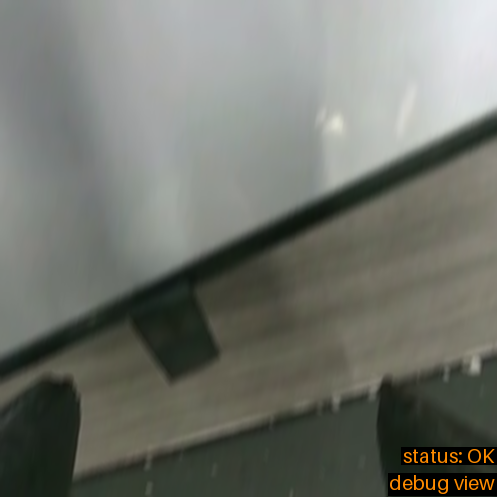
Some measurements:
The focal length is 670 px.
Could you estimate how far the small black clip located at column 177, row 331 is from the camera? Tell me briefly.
About 5.5 inches.
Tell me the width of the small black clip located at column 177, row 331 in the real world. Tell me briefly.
Close to 0.6 inches.
